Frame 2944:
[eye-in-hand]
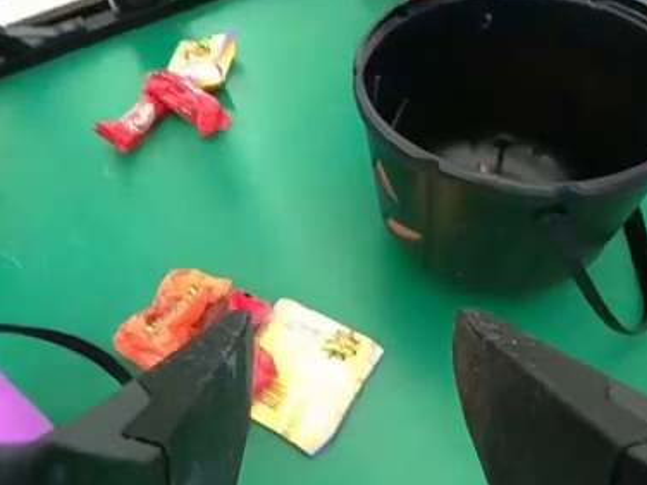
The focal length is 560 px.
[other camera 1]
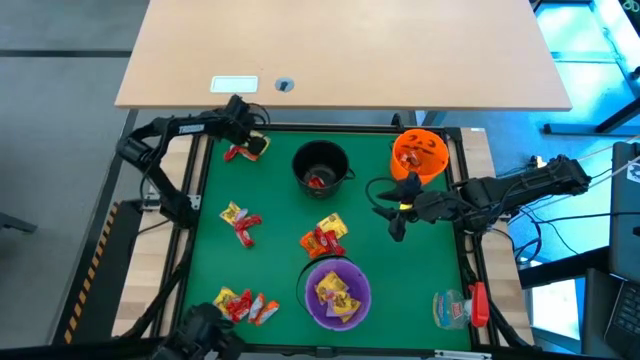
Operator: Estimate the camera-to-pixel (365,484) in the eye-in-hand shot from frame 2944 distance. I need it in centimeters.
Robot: 31 cm
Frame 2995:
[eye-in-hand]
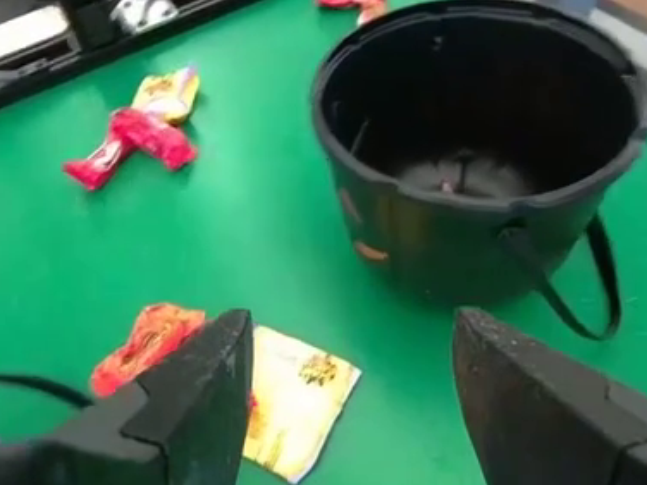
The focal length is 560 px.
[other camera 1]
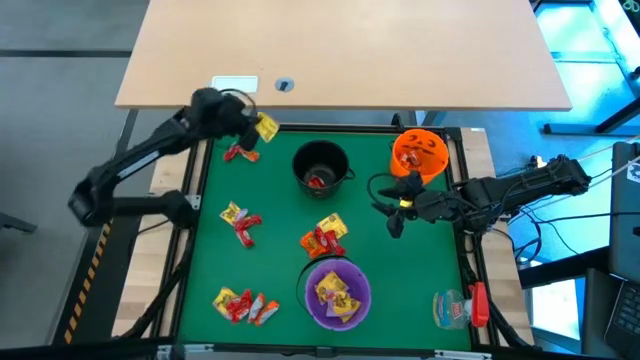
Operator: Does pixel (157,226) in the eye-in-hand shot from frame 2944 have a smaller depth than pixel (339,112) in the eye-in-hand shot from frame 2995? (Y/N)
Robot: N
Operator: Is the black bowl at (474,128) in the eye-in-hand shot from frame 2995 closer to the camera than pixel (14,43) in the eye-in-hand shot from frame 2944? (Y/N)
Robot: Y
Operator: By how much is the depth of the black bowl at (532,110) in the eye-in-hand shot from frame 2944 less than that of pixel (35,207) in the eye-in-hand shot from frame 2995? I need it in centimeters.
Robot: 8 cm
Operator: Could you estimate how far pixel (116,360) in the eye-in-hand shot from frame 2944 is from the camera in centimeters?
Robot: 37 cm
